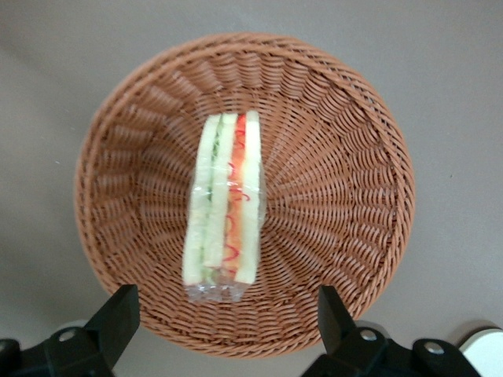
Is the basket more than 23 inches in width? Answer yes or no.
no

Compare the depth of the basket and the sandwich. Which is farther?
basket

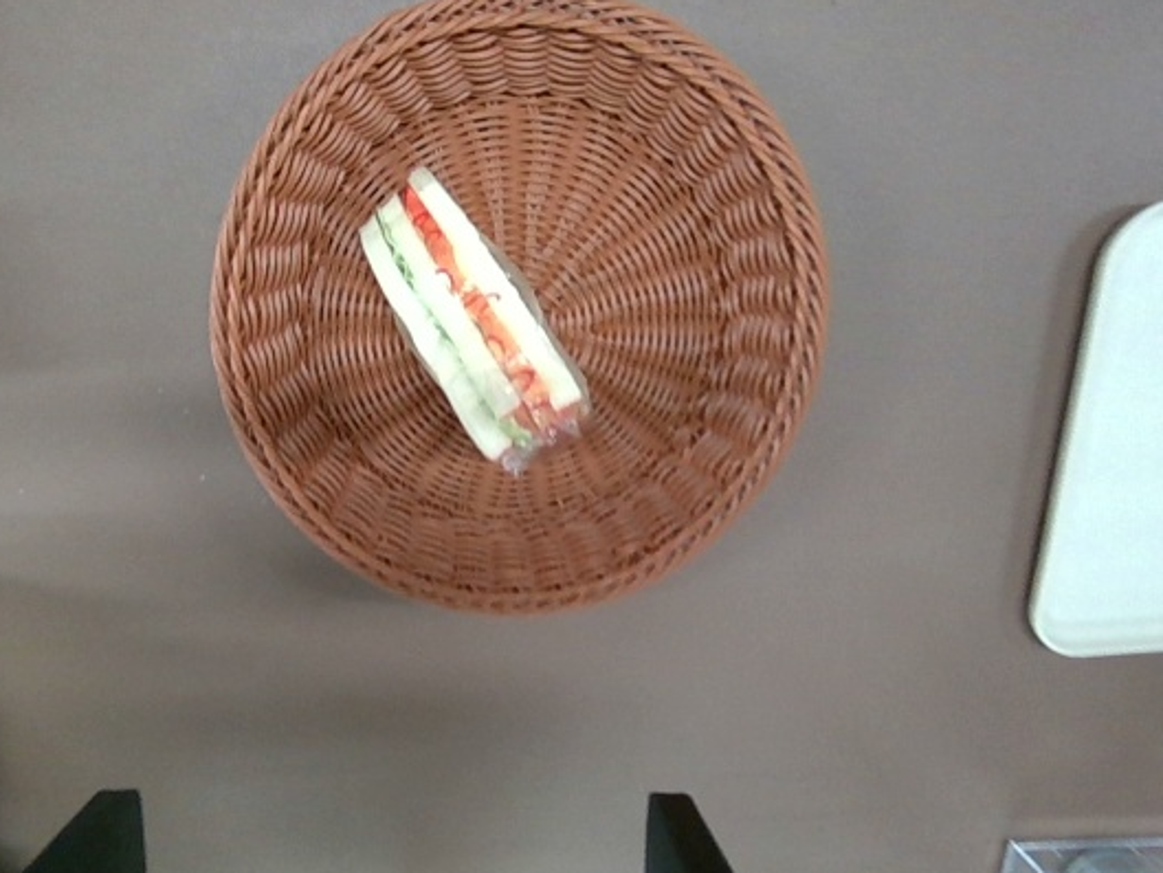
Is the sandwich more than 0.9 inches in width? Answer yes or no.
yes

